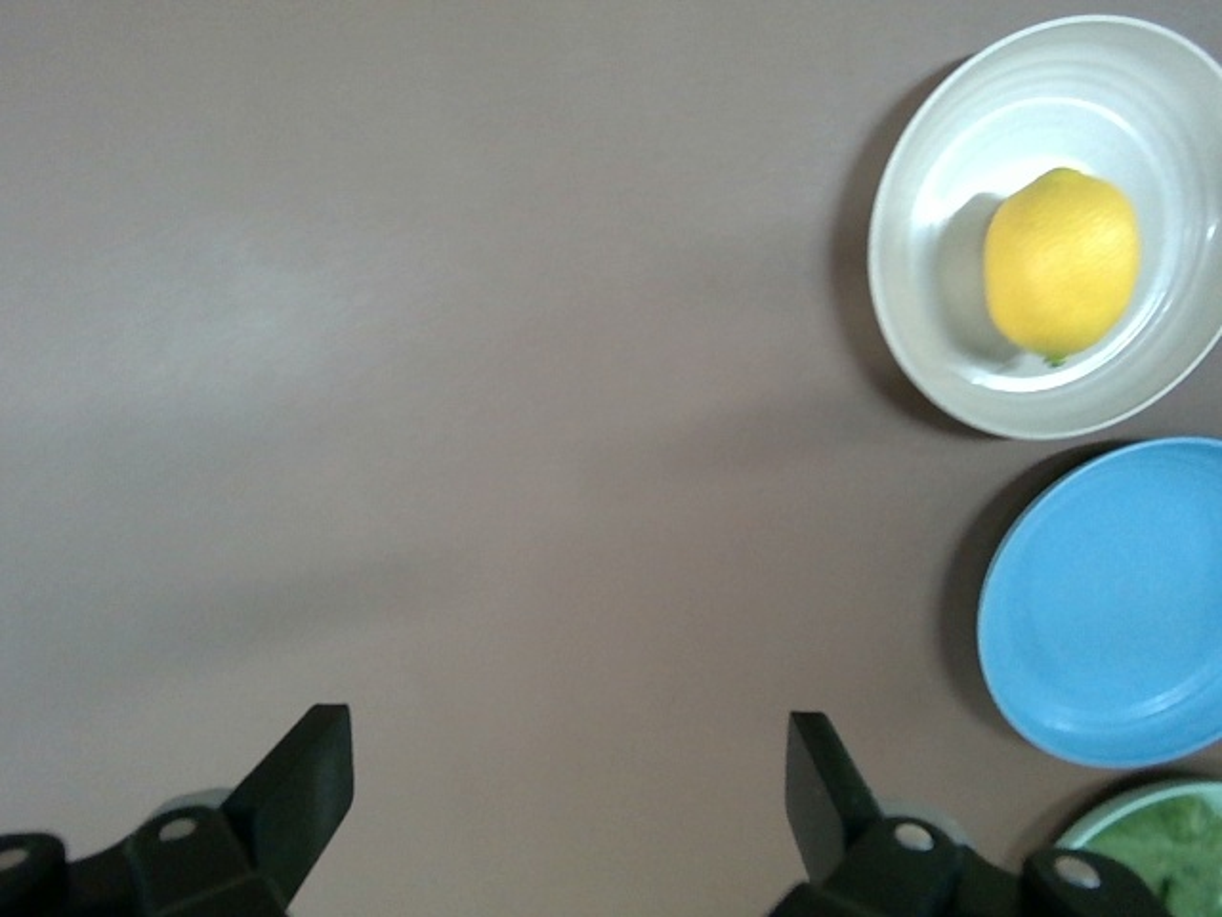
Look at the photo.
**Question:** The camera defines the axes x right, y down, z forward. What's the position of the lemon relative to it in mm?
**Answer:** (196, -100, 323)

